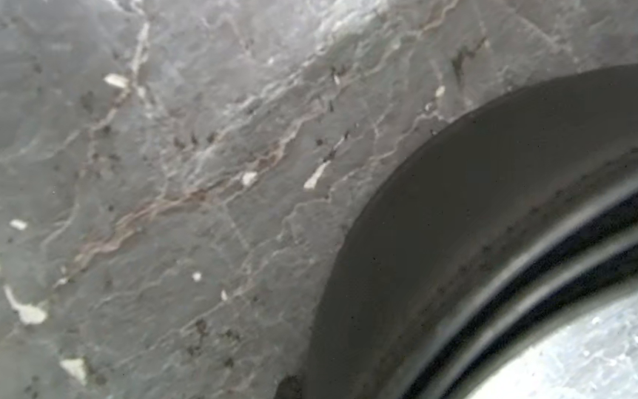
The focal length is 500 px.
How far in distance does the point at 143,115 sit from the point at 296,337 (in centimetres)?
4.7

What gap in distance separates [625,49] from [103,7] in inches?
3.63

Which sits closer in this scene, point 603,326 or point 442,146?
point 442,146

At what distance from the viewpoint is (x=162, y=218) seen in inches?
3.41

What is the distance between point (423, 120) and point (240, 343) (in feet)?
0.167

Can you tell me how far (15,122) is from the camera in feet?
0.258

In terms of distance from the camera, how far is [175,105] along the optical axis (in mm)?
81

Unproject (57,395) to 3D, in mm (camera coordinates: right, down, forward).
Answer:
(-45, 31, 94)

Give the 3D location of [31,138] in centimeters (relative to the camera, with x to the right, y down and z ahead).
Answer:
(-4.4, -0.9, 8.0)

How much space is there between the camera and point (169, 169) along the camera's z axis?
0.276 feet

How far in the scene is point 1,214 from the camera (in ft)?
0.271

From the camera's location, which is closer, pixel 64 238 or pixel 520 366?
pixel 64 238

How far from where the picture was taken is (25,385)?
3.65 inches

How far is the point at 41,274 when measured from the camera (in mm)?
87

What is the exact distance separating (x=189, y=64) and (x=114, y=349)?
0.049m

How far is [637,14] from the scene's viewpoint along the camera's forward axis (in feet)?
0.285

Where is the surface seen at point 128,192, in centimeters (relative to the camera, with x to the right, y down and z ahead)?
(-3.1, -0.2, 8.5)

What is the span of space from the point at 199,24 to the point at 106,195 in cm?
3.0

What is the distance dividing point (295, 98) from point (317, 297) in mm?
35

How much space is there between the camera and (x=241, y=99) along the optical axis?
8.2 centimetres

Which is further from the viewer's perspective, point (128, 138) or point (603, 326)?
point (603, 326)
